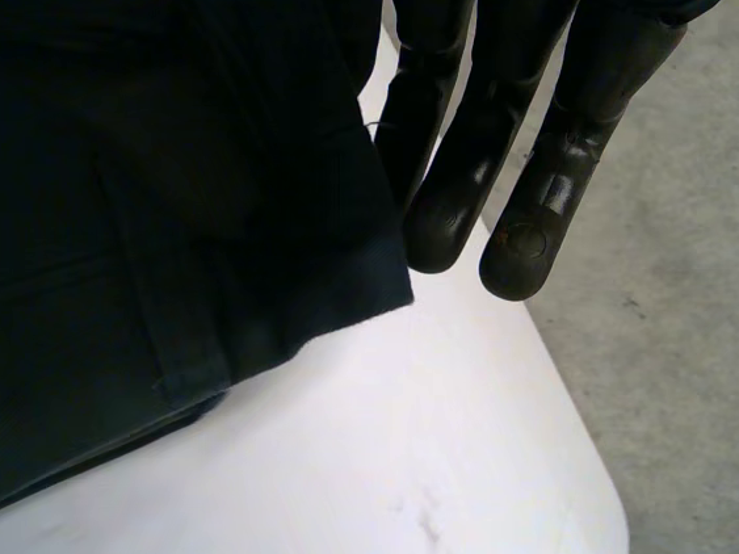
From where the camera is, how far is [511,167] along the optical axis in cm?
60.7

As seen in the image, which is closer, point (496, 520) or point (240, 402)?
point (240, 402)

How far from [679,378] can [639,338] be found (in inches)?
2.32

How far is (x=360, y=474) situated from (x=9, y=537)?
158 mm

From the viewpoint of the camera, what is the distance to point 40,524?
0.144m

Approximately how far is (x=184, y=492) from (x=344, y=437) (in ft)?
0.319

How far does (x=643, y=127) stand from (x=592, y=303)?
7.67 inches

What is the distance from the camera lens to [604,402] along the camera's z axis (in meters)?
0.610

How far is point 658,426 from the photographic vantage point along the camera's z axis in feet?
1.927

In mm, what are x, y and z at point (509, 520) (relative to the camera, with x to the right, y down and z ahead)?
(100, 175, 368)

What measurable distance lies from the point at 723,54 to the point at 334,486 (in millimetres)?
534

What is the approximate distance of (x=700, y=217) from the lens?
0.531 meters

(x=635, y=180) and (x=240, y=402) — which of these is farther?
(x=635, y=180)

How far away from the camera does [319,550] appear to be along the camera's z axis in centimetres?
22.0

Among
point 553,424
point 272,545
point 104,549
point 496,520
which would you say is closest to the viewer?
point 104,549

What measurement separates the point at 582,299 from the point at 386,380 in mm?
370

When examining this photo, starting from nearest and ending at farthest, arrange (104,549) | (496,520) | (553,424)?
(104,549) < (496,520) < (553,424)

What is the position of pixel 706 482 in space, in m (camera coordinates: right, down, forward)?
(0.374, 0.228, 0.574)

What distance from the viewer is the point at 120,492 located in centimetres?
16.5

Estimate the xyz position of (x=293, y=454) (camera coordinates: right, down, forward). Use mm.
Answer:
(-34, 80, 231)

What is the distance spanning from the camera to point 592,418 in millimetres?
619

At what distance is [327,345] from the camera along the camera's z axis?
0.283 m

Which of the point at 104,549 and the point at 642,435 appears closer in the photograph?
the point at 104,549
